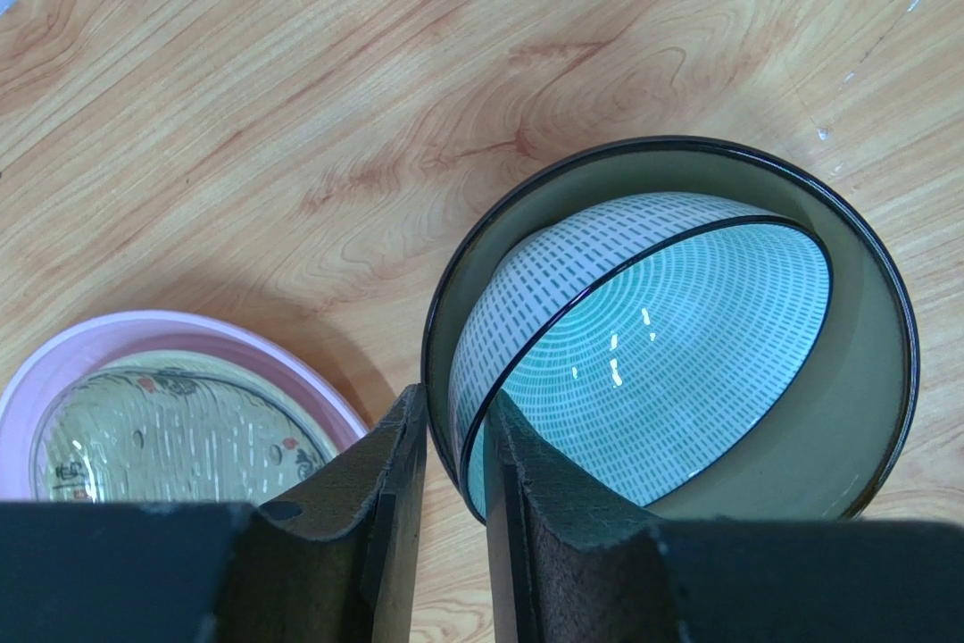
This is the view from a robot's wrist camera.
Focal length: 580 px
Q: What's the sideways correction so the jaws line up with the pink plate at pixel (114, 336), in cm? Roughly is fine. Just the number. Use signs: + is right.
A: -14
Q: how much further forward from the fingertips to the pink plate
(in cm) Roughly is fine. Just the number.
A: 6
